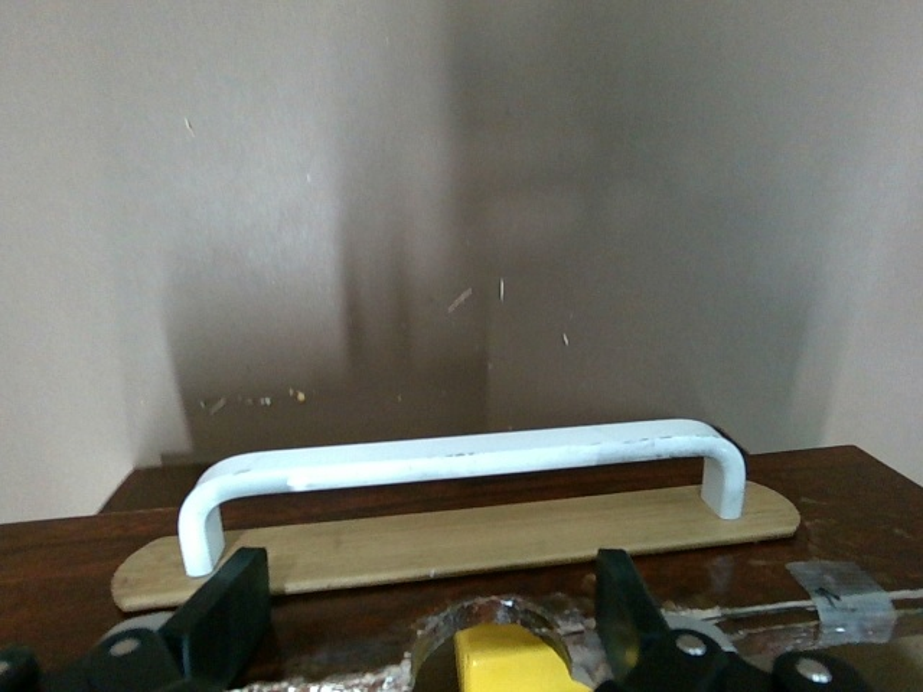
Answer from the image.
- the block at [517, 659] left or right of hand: right
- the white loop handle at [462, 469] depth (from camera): 157 mm
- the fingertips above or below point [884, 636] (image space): above
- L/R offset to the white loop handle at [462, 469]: 9 mm right
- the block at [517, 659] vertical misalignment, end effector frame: 22 mm down
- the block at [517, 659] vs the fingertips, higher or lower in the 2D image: lower
